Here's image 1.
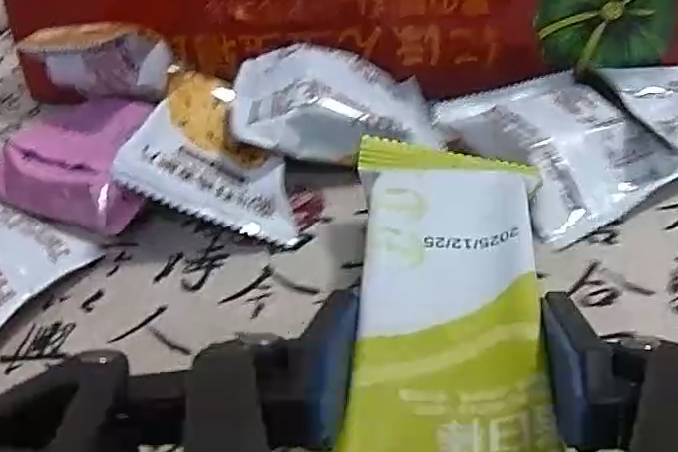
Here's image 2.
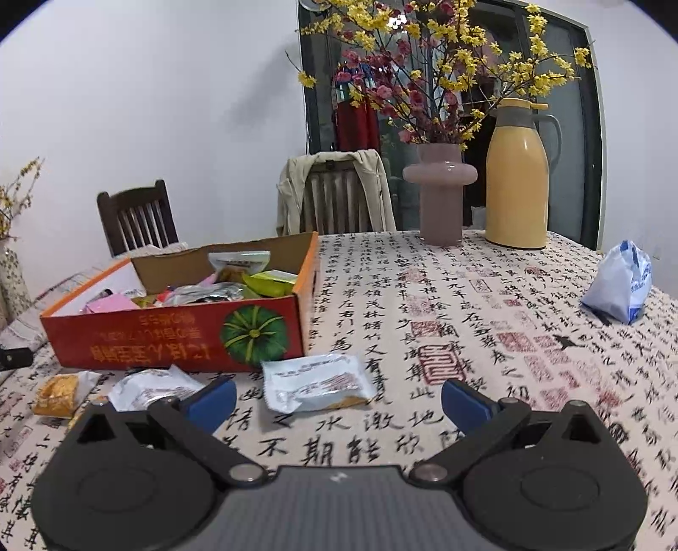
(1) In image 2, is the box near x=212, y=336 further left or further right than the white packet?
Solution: Left.
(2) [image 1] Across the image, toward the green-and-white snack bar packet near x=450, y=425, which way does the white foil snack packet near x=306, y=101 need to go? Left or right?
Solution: Right.
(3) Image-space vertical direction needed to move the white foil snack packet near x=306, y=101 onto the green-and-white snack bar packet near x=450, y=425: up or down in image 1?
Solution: Down.
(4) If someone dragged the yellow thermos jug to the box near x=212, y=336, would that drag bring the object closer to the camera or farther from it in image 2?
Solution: Closer.
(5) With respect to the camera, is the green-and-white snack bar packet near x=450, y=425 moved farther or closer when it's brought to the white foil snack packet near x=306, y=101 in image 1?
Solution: Farther.
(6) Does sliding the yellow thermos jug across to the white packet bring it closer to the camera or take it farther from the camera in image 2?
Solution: Closer.
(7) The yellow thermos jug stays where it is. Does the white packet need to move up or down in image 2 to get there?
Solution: Up.
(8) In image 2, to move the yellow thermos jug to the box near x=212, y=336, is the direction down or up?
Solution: Down.
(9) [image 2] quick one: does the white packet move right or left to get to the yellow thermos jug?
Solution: Right.
